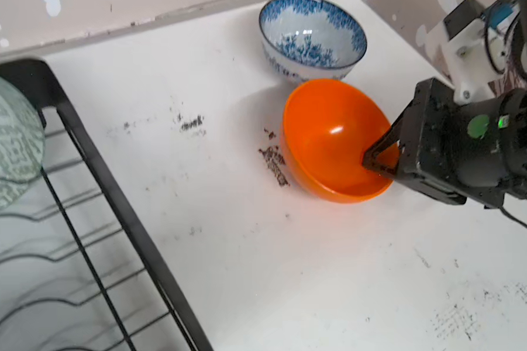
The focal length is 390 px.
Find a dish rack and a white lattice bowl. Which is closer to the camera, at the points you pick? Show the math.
Dish rack: at (23, 314), depth: about 27.6 cm
White lattice bowl: at (316, 43), depth: about 47.3 cm
Compare the depths: 27.6 < 47.3
Closer to the camera: dish rack
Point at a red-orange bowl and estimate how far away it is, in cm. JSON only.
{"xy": [335, 121], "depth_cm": 38.9}
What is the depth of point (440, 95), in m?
0.282
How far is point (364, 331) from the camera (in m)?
0.318
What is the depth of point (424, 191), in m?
0.306
